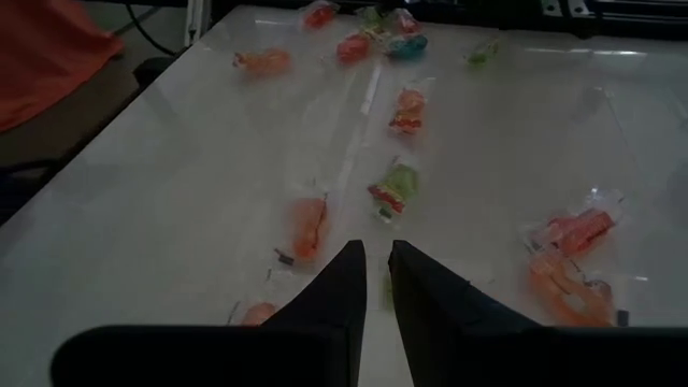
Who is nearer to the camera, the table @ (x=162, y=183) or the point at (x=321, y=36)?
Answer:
I'd say the table @ (x=162, y=183).
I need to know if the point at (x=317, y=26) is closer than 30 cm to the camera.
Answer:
No.
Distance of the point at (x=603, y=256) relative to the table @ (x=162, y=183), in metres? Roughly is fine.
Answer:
Roughly 0.30 m.
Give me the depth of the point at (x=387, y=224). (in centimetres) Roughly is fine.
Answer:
Estimated at 23 cm.
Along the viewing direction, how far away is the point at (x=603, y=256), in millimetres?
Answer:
It's 214 mm away.
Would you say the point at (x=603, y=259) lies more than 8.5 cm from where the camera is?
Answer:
Yes.
